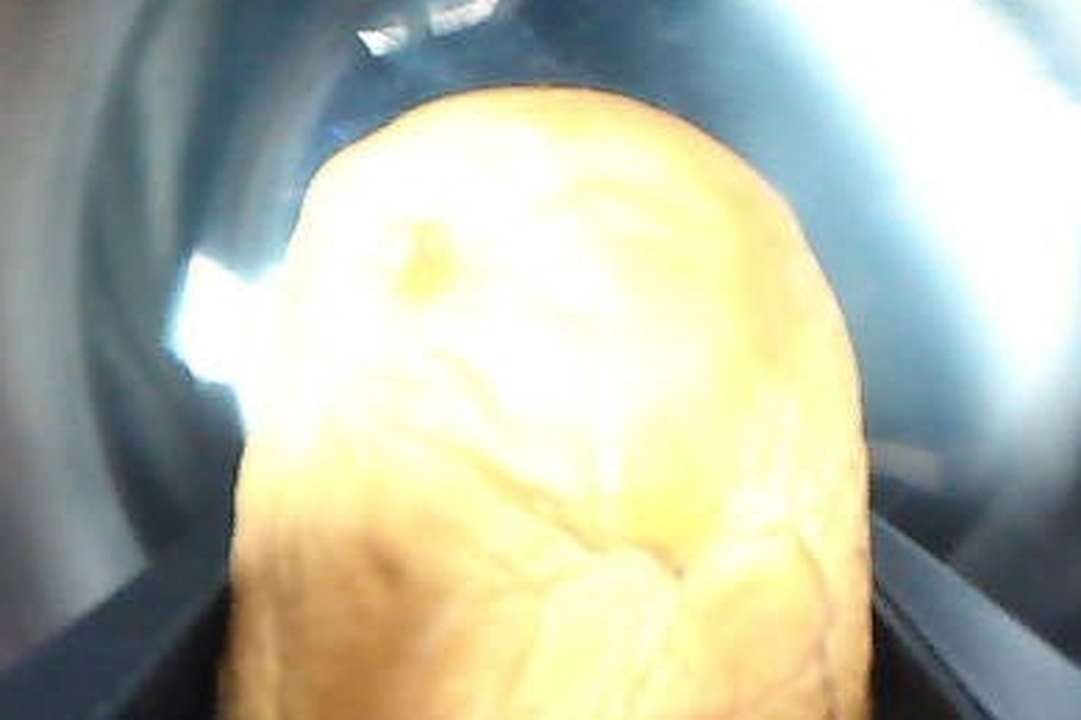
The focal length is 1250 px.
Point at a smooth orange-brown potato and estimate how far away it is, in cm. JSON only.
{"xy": [551, 629], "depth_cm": 8.0}
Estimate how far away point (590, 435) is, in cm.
8.2
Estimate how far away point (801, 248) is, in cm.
10.3
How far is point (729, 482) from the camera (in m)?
0.084
